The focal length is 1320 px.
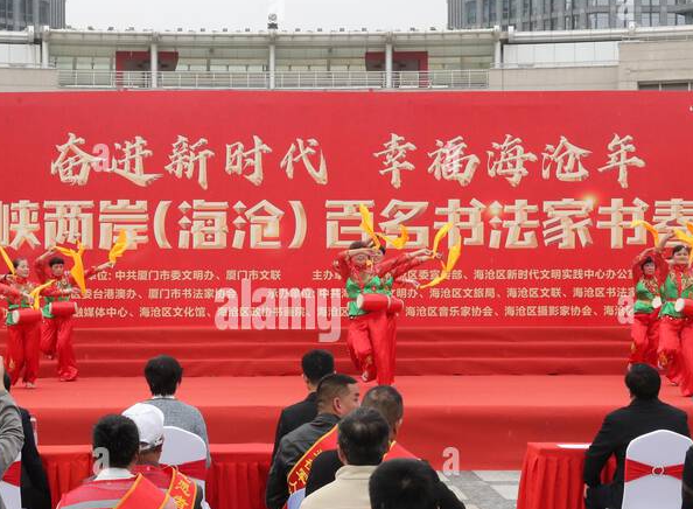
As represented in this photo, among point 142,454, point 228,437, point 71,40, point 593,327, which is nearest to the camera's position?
point 142,454

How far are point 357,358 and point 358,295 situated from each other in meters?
0.48

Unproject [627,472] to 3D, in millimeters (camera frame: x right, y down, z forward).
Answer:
(1056, 821, 5003)

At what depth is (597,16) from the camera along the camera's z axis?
60.3 metres

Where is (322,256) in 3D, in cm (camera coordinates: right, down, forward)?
(-20, 2, 1095)

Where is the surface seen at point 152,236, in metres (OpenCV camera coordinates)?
(-1.60, -0.15, 10.88)

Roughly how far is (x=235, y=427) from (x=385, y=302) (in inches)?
61.6

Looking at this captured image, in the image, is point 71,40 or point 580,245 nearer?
point 580,245

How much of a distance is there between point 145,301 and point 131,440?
7591 mm

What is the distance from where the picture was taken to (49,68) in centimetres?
2820

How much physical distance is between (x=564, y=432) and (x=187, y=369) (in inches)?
131

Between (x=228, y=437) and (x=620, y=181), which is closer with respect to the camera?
(x=228, y=437)

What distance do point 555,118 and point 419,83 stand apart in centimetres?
1955

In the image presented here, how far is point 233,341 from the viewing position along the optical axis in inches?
411

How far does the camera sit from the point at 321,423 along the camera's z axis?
170 inches

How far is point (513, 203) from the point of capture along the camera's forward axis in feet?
36.4

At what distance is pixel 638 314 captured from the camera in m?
9.09

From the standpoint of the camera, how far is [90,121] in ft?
35.8

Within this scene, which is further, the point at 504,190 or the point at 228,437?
the point at 504,190

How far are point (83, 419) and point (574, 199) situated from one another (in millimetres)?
5126

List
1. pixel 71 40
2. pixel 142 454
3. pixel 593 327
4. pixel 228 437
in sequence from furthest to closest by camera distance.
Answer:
pixel 71 40 > pixel 593 327 > pixel 228 437 > pixel 142 454

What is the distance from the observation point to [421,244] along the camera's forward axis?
10998 mm

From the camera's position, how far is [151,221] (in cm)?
1089
